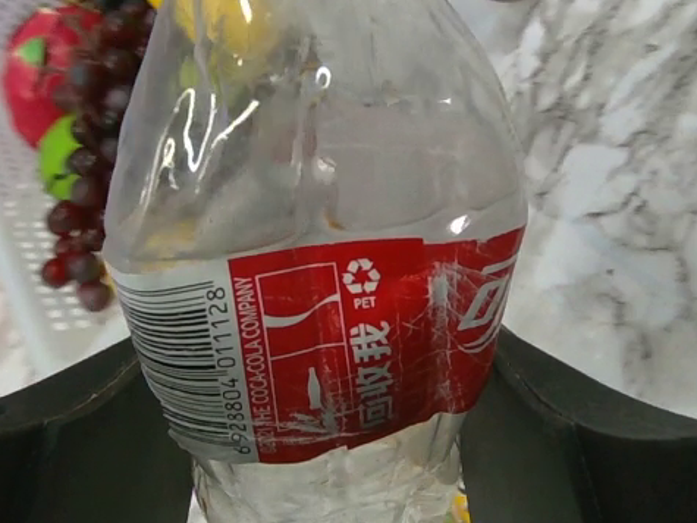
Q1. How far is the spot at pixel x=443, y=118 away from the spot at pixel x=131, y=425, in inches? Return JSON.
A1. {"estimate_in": 2.7}

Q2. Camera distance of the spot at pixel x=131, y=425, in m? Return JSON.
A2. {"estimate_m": 0.095}

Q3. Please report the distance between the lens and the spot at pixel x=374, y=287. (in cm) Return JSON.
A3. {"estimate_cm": 7.3}

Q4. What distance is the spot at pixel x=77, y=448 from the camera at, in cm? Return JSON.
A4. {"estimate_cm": 7.7}

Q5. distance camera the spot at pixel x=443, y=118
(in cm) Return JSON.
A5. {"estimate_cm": 7.9}

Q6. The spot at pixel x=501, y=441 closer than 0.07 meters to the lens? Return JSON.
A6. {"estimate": false}

